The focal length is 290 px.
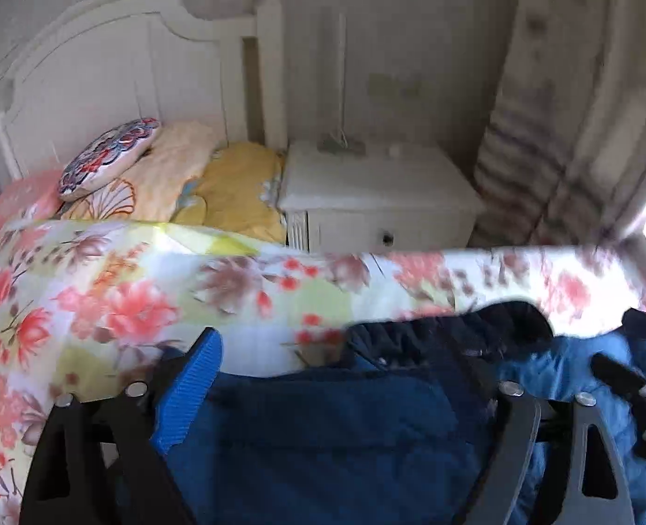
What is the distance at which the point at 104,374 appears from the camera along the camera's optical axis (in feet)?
0.636

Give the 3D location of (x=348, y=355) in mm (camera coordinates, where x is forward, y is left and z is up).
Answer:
(202, -19, -68)

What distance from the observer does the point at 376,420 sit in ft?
0.507

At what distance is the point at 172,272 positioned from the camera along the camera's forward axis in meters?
0.290

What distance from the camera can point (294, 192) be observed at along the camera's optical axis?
0.673 metres

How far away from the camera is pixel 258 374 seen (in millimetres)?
222

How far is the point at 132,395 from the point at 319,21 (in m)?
0.929

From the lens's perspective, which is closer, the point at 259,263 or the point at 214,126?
the point at 259,263

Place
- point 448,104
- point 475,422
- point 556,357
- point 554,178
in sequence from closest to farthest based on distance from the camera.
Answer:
point 475,422
point 556,357
point 554,178
point 448,104

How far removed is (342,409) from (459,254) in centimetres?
24.5

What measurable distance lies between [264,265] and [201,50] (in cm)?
78.8

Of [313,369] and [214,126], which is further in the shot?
[214,126]

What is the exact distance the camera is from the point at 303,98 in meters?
0.804

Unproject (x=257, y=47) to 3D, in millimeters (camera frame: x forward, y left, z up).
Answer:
(660, 195, 630)

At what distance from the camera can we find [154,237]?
0.303 metres

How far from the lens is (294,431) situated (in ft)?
0.501

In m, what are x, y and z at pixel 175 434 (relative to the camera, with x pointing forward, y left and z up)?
(0.065, 0.043, -0.050)

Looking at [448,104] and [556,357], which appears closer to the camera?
[556,357]

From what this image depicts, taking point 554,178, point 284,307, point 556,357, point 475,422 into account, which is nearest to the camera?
point 475,422

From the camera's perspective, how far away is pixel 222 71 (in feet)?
2.298

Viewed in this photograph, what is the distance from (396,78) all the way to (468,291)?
2.567 ft

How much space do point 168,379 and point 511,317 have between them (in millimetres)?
276

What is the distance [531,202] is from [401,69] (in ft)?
1.859
